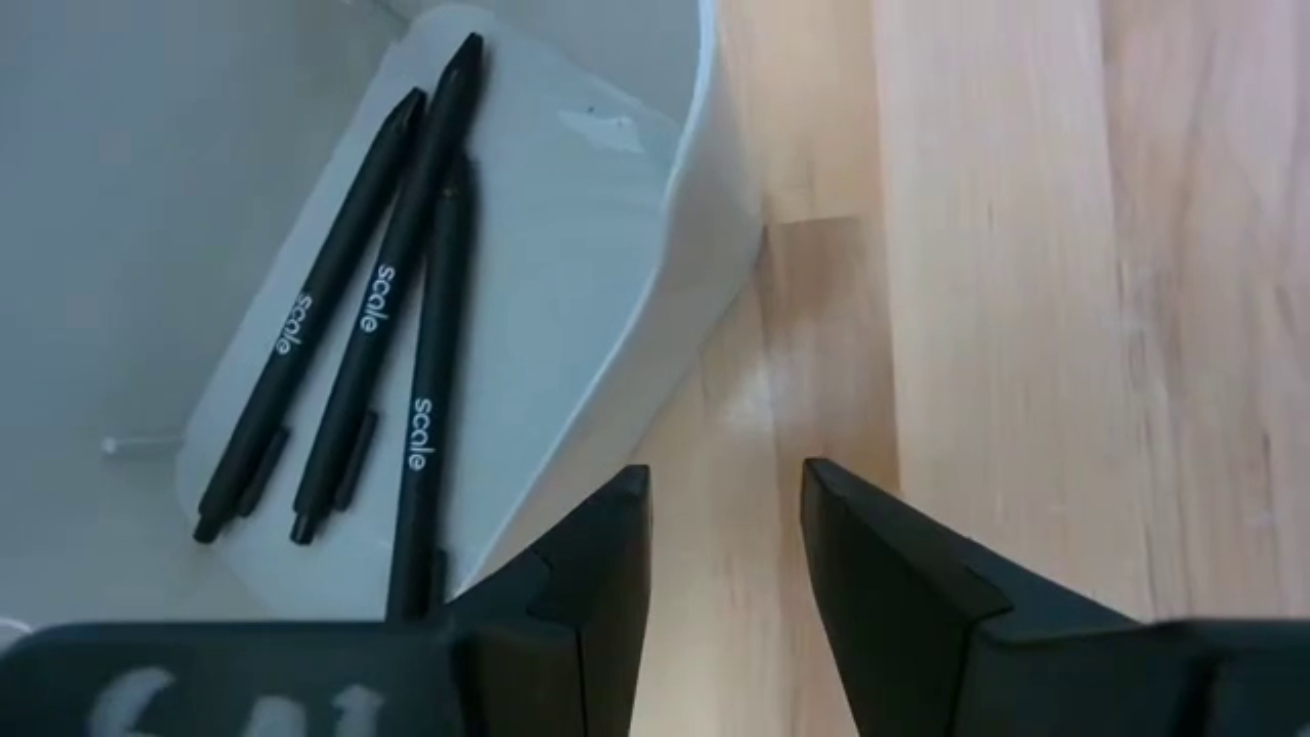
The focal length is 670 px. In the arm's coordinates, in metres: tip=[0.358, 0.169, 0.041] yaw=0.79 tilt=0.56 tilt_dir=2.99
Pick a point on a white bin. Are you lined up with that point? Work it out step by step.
White bin: pixel (193, 109)
Spot straight below the gripper: (771, 478)
Error right in the image ≈ -0.120 m
Error up in the image ≈ 0.084 m
Image right, in the arm's axes = (cos(yaw), sin(yaw)) = (cos(0.79), sin(0.79)) = (0.704, 0.710)
Image up, in the arm's axes = (-sin(yaw), cos(yaw)) = (-0.710, 0.704)
Move = error right × image right + error up × image up = -0.120 × (0.704, 0.710) + 0.084 × (-0.710, 0.704) = (-0.144, -0.026) m
Target = tip + move = (0.358, 0.169) + (-0.144, -0.026) = (0.214, 0.143) m
Distance to move = √((-0.144)² + (-0.026)²) = 0.146 m
Lined up (within 0.02 m)? 0.146 ≥ 0.02, so no
